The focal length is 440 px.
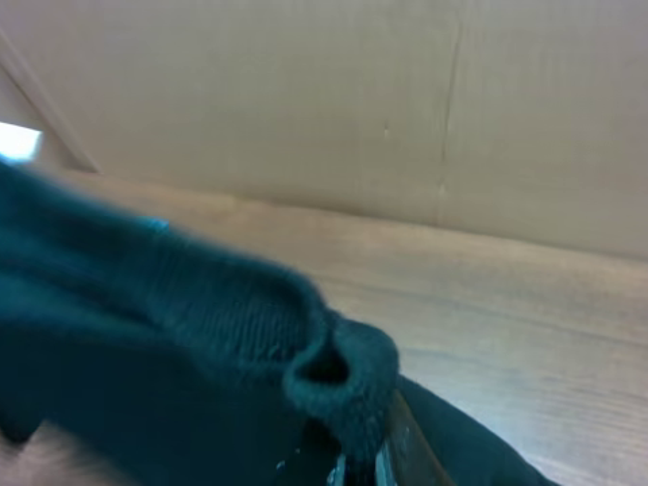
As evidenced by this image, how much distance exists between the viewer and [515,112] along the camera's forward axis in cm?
62.0

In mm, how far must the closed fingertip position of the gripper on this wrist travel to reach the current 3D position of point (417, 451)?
34

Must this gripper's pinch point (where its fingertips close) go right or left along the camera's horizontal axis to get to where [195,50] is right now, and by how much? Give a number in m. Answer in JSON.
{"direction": "left", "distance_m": 0.218}

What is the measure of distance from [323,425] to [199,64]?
0.787 metres

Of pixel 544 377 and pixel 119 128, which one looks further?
pixel 119 128

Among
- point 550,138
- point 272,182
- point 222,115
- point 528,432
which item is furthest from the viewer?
point 272,182

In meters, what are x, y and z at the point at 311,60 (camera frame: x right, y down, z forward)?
(-0.019, -0.281, 0.674)

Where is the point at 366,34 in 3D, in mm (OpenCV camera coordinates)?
(61, -296, 615)

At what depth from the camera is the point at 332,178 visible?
2.760ft

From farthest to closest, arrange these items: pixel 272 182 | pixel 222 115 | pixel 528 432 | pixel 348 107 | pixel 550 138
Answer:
1. pixel 272 182
2. pixel 222 115
3. pixel 348 107
4. pixel 550 138
5. pixel 528 432

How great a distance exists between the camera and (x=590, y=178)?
0.649m

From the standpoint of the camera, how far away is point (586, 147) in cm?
61.7

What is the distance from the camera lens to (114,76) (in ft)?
2.765

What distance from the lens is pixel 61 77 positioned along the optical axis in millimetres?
897

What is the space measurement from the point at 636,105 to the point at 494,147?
0.195 metres

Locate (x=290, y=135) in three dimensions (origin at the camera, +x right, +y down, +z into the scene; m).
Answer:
(-0.058, -0.194, 0.798)

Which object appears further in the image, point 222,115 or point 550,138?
point 222,115

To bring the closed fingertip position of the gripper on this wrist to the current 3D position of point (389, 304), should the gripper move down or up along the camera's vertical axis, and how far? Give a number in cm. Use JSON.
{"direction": "down", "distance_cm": 6.9}

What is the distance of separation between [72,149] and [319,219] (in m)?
0.632

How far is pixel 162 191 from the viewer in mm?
1029

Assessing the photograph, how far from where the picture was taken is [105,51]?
809 millimetres

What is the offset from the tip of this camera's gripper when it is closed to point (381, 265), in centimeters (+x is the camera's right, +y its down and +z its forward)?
(9.8, 0.6, 69.5)

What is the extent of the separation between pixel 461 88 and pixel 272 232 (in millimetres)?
451

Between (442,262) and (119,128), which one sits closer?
(442,262)

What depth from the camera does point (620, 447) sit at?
0.530 meters

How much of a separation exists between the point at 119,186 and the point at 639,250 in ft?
3.563

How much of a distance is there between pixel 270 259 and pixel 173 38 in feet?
1.342
